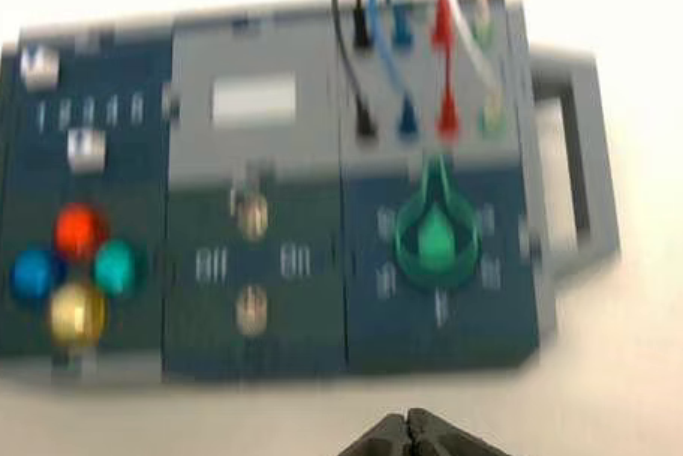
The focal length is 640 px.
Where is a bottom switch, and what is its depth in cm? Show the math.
Position in the image: (252, 311)
Edges: (251, 285), (251, 336)
Size in pixels = 336 - 285 = 51 px
True size ≈ 2.7 cm
Depth = focal length · true size / size in pixels = 640 · 2.7 / 51 = 33.9 cm
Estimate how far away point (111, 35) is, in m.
0.379
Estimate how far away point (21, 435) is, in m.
0.422
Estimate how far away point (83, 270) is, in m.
0.348
